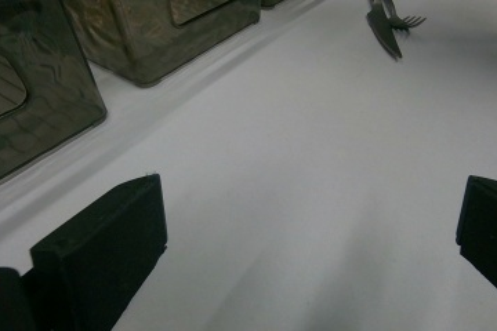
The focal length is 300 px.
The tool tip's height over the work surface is 4.4 cm.
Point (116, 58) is 1.9 cm above the work surface.
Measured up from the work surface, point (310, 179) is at 0.0 cm.
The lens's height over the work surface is 13.4 cm.
